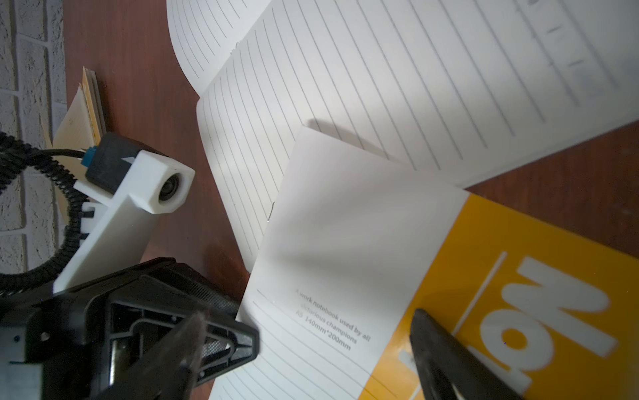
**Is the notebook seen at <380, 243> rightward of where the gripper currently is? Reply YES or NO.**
YES

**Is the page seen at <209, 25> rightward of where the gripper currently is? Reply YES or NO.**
NO

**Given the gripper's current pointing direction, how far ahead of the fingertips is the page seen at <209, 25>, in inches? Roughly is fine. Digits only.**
5

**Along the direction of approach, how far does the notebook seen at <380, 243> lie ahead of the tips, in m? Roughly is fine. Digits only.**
0.02

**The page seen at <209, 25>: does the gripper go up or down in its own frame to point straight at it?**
up

